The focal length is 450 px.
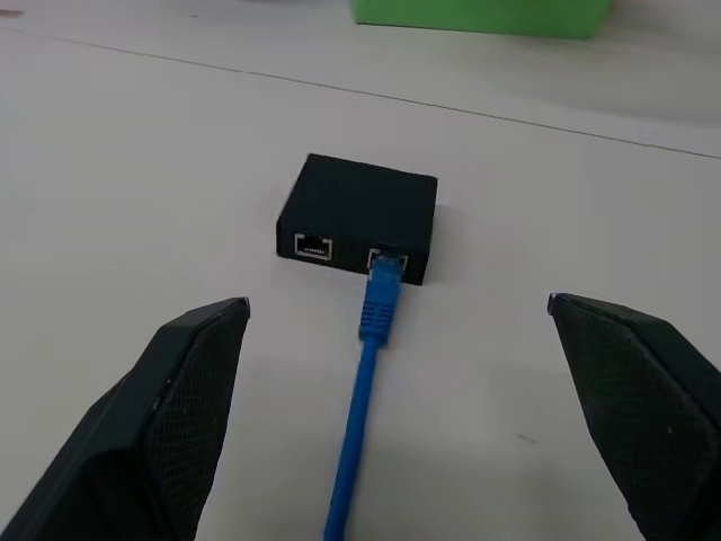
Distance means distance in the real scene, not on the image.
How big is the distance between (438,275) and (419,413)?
58mm

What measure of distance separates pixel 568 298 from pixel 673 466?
39 millimetres

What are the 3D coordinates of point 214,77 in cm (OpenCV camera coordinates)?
(-8.2, -11.3, 26.0)

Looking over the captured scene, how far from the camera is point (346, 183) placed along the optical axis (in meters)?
0.174

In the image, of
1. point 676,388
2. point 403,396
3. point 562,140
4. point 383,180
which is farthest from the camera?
point 562,140

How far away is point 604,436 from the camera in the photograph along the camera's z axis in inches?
3.17

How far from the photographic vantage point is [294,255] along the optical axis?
0.168 m

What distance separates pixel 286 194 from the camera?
197 millimetres

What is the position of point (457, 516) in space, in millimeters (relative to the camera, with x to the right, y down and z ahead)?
(26, 63, 112)

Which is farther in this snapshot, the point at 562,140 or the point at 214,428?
the point at 562,140

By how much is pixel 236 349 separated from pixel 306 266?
7.9cm

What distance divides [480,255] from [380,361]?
0.066 meters

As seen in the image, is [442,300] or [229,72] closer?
[442,300]

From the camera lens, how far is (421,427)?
12.9 centimetres

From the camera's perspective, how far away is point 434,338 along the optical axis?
15.1 cm

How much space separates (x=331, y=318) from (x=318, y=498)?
59 millimetres

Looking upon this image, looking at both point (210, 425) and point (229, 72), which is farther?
point (229, 72)

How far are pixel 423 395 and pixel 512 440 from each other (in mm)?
28

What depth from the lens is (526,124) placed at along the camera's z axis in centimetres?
25.6

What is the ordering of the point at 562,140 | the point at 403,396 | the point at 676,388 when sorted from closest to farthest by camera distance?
the point at 676,388 < the point at 403,396 < the point at 562,140

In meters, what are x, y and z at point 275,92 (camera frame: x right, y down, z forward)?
(-0.045, -0.102, 0.255)

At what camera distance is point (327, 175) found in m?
0.176

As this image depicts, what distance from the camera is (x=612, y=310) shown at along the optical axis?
0.084m
